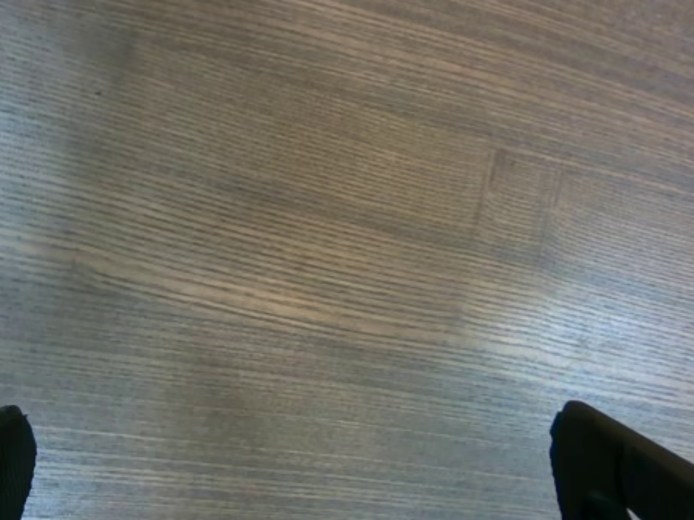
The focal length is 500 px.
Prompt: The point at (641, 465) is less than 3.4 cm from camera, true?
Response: No

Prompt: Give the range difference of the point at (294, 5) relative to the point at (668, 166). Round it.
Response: Approx. -6 cm

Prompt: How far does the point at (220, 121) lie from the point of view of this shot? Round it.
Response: Approx. 20 cm

